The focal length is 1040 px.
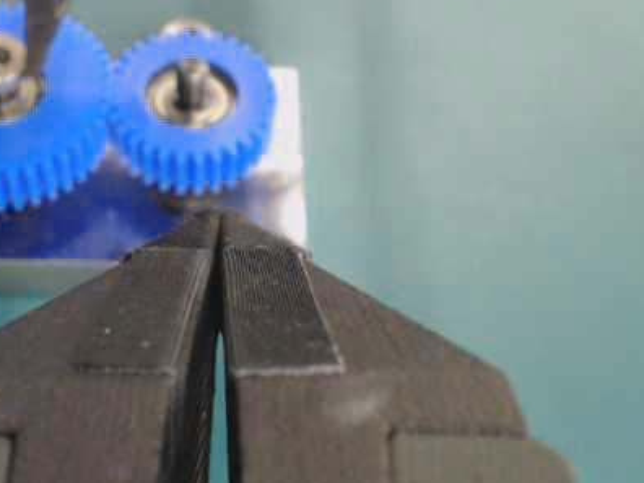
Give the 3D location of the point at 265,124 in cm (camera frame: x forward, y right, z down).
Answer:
(36.6, -2.0, -4.2)

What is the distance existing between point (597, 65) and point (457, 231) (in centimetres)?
12.3

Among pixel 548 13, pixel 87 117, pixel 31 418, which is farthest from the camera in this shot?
pixel 548 13

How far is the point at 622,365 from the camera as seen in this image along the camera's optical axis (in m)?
0.40

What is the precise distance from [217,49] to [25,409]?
12.20 inches

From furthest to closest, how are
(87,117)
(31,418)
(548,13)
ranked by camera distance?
(548,13)
(87,117)
(31,418)

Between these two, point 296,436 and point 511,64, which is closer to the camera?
point 296,436

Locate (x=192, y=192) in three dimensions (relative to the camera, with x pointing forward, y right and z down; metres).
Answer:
(0.391, -0.049, -0.018)

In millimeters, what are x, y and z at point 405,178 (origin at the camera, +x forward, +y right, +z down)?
(439, 35, -27)

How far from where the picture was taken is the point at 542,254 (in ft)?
1.39

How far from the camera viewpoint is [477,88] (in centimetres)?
47.2

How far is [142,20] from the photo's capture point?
0.47 metres

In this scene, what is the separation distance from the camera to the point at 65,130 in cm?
35.1

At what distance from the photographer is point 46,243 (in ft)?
1.23

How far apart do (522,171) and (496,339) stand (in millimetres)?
84

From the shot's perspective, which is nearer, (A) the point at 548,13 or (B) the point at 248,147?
(B) the point at 248,147

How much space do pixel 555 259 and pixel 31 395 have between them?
359 millimetres

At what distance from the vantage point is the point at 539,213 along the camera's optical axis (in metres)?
0.44

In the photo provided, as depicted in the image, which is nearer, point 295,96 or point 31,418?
point 31,418

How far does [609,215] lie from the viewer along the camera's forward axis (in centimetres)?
43.9

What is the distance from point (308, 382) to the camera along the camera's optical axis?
0.289 feet

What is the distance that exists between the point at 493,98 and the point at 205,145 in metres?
0.17

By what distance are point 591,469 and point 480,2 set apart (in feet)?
0.77
